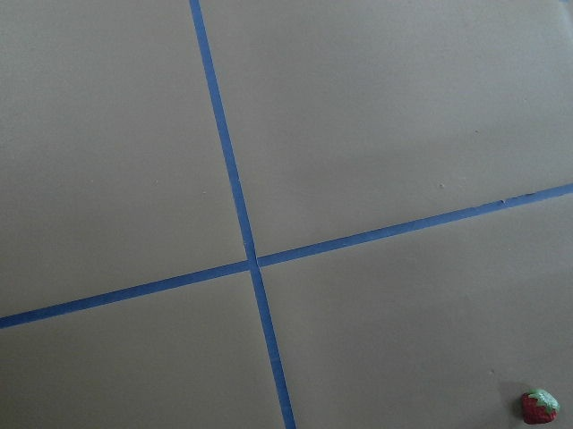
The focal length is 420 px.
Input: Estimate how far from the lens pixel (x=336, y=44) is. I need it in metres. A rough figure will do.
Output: 0.44
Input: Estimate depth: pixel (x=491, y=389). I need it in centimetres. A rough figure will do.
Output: 41
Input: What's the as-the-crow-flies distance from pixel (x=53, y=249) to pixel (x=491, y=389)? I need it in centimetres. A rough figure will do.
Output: 45
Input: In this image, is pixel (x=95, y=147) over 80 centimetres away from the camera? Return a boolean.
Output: False
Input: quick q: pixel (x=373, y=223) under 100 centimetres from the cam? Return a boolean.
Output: True
